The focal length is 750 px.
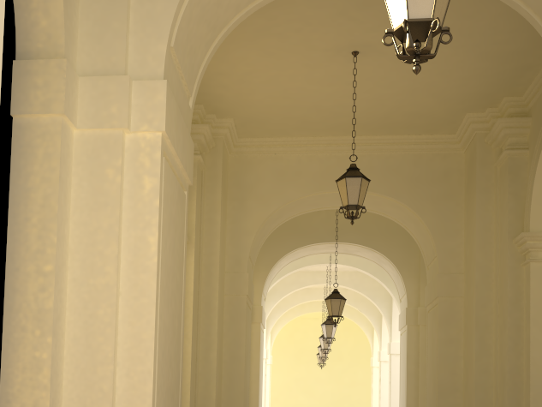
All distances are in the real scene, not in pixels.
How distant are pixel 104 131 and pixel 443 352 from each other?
959cm

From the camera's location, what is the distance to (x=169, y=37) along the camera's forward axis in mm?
6530

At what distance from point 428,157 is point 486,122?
139 cm

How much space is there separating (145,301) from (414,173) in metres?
9.82

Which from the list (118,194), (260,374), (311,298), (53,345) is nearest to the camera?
(53,345)

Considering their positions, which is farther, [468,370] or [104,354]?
[468,370]

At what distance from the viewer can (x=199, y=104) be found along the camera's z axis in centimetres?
1350

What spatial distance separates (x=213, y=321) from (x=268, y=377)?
22204 mm

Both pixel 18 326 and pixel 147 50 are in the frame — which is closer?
pixel 18 326

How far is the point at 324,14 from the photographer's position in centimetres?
1073

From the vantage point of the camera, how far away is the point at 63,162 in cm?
592

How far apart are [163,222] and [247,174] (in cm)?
886

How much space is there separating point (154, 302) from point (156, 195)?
0.87 metres

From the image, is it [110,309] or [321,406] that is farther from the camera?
[321,406]

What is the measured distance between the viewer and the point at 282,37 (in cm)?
1130

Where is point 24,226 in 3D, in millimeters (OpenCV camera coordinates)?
(-1884, 163, 5699)

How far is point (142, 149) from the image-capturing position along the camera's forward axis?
246 inches

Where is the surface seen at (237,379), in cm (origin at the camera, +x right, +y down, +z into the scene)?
(-62, 331, 1401)

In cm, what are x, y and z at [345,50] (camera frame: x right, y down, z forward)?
(105, -215, 1167)

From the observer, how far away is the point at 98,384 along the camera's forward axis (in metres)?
5.64

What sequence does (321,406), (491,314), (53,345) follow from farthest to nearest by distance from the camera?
(321,406) → (491,314) → (53,345)

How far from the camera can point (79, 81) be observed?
6.28 metres

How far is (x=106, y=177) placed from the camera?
20.0ft
